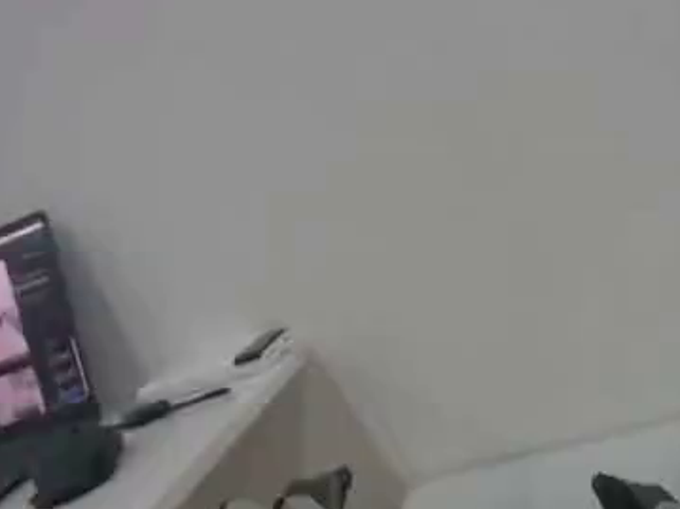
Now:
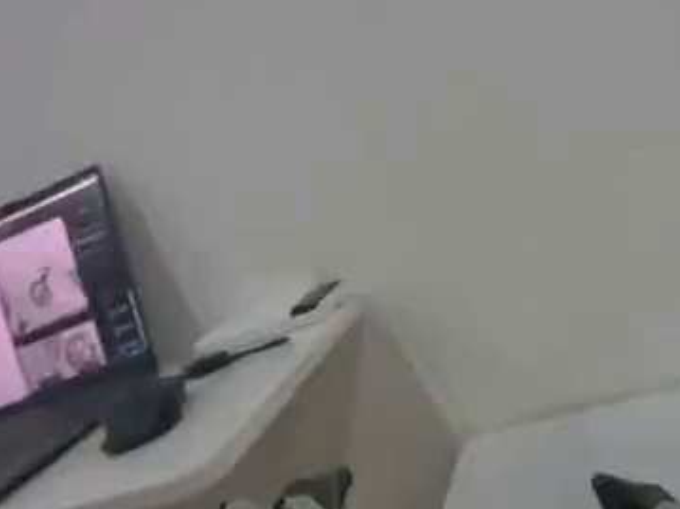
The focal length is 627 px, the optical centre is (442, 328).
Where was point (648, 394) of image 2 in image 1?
[585, 442]
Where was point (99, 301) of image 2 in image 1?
[40, 347]
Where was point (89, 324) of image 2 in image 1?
[29, 370]
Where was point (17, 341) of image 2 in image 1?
out of view
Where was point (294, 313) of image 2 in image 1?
[238, 361]
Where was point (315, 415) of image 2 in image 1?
[260, 461]
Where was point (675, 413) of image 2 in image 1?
[609, 462]
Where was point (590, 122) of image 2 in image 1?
[526, 183]
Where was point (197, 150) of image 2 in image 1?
[145, 199]
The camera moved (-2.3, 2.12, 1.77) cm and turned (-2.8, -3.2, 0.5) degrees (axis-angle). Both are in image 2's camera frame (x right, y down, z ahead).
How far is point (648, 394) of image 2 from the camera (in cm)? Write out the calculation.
Same point in image 1: (585, 442)
Lens distortion: small
With the camera's turn undone = (585, 442) rotated by (2.8, 3.2, -0.5) degrees = (622, 411)
Disparity in x = 622 − 648 = -26 px
Pixels from centre = 622 − 442 = 180 px
Depth = (focal length × move right − pixels from centre × move ahead) / disparity = (627 × (-2.3) − 180 × 1.77) / (-26) = (-1442.1 − 318.6) / (-26) = -1760.7 / (-26) = 67.7 cm
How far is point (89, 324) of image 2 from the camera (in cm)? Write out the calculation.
Same point in image 1: (29, 370)
Lens distortion: small
With the camera's turn undone = (29, 370) rotated by (2.8, 3.2, -0.5) degrees = (79, 342)
Disparity in y = 342 − 324 = 18 px
Pixels from centre = 342 − 328 = 14 px
Depth = (focal length × move down − pixels from centre × move ahead) / disparity = (627 × 2.12 − 14 × 1.77) / 18 = (1329.24 − 24.78) / 18 = 1304.46 / 18 = 72.5 cm
